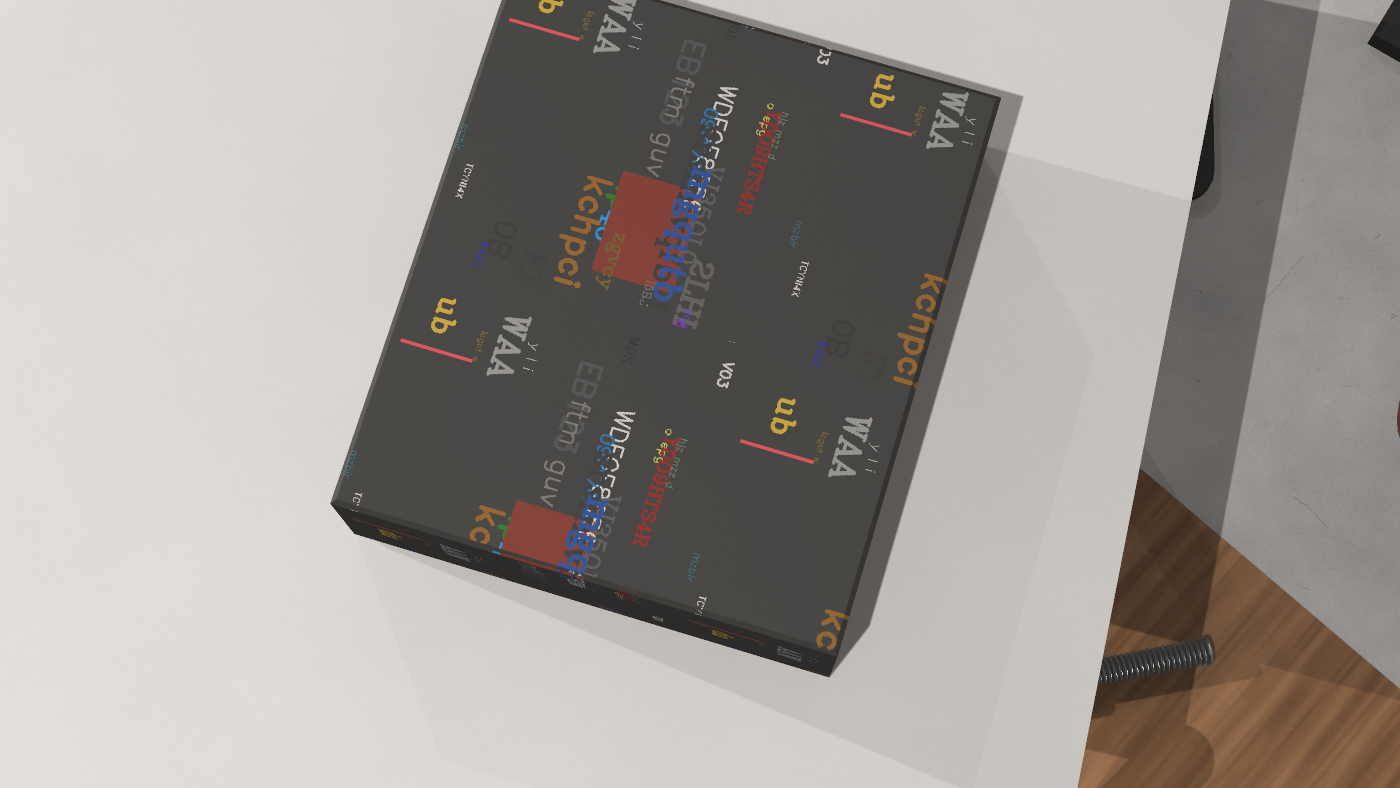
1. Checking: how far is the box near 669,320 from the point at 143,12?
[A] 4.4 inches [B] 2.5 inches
A
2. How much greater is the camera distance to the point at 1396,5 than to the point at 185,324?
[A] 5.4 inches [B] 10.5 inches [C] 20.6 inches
C
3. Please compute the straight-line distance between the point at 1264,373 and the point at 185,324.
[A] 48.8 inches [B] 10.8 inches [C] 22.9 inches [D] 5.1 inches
C
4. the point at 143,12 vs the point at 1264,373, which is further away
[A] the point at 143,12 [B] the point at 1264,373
B
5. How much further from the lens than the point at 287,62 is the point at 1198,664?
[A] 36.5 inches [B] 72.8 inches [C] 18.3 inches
C
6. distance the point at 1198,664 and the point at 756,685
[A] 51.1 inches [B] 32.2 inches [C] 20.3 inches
C
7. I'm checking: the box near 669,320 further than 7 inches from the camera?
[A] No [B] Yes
B
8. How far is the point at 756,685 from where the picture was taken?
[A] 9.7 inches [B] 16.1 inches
B
